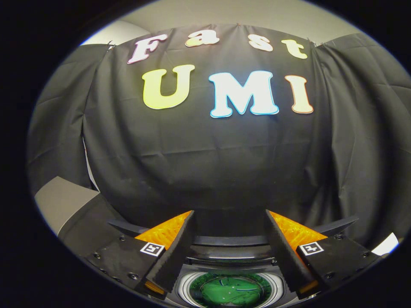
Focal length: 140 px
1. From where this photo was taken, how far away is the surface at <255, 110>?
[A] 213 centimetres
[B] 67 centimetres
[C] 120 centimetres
[B] 67 centimetres
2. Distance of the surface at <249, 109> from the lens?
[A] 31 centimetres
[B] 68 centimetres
[B] 68 centimetres
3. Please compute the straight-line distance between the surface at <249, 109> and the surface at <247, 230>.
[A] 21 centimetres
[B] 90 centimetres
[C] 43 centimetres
[B] 90 centimetres
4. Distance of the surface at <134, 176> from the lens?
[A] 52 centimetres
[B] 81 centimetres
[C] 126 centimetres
[B] 81 centimetres
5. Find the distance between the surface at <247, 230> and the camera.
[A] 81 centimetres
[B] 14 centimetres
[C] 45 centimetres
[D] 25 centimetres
[A] 81 centimetres
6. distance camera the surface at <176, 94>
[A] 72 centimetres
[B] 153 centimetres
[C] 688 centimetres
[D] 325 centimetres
[A] 72 centimetres
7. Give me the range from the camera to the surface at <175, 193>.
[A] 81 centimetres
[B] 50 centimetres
[A] 81 centimetres
